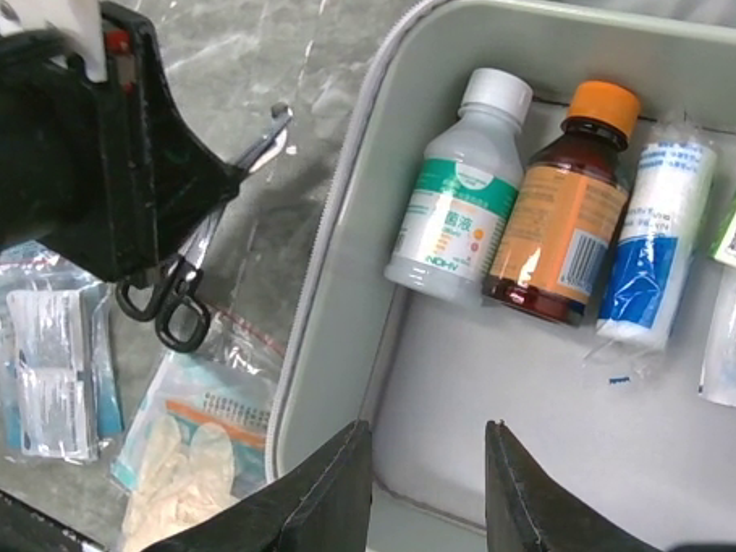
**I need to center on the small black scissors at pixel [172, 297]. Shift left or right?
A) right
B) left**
B) left

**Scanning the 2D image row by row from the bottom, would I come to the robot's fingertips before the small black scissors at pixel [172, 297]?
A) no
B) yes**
B) yes

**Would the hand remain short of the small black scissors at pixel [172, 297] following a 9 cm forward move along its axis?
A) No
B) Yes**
B) Yes

